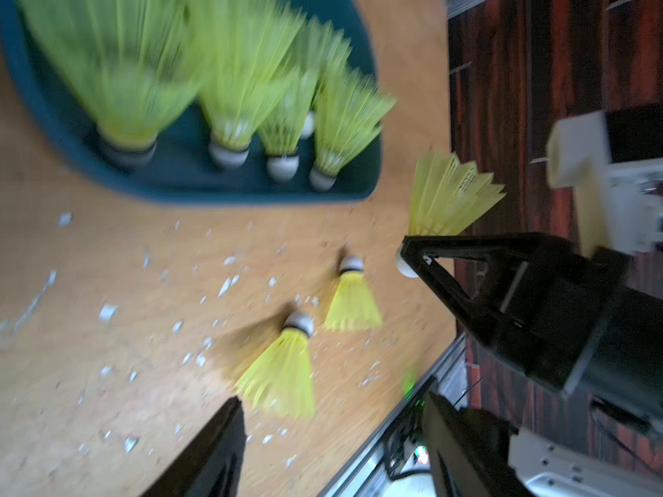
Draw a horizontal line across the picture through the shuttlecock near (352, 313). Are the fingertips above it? no
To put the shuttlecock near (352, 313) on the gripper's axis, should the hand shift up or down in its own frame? down
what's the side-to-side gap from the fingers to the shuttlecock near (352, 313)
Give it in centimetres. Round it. 3 right
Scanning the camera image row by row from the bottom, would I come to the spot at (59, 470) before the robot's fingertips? yes
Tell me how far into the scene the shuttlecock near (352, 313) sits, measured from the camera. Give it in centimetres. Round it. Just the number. 30
